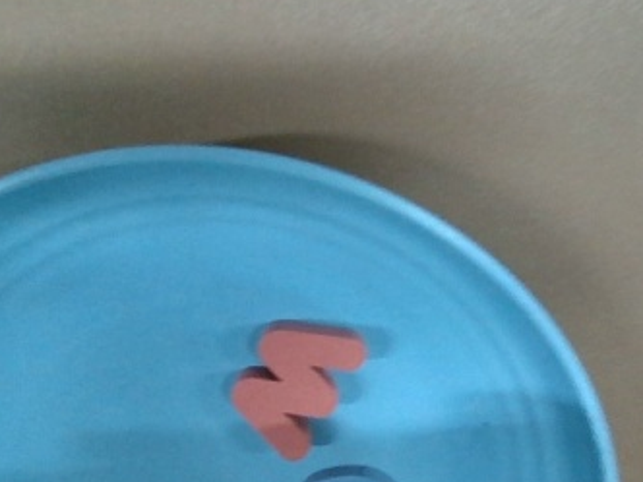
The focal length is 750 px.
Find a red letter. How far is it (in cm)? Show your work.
Pixel: (297, 386)
Edges: (260, 434), (326, 325)
Apparent size = √((326 − 260)² + (434 − 325)²) = 127 px
Real size ≈ 3.1 cm
Depth = focal length × real size / apparent size = 750 × 3.1 / 127 = 18.3 cm
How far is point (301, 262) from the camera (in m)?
0.17
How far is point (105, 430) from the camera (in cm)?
18.5
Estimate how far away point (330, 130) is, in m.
0.17
